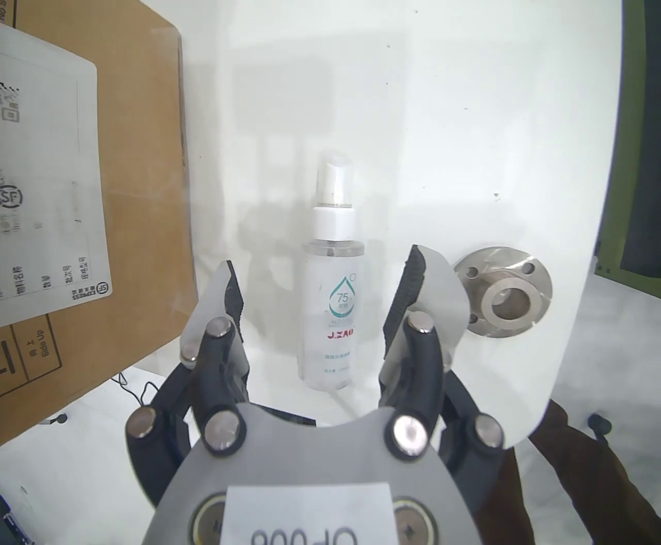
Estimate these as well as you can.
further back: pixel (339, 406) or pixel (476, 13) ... pixel (339, 406)
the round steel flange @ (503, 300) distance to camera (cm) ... 13.7
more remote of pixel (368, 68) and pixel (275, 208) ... pixel (275, 208)
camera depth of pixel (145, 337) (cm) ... 17.0
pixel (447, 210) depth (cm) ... 14.9
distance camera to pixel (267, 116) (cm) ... 16.7
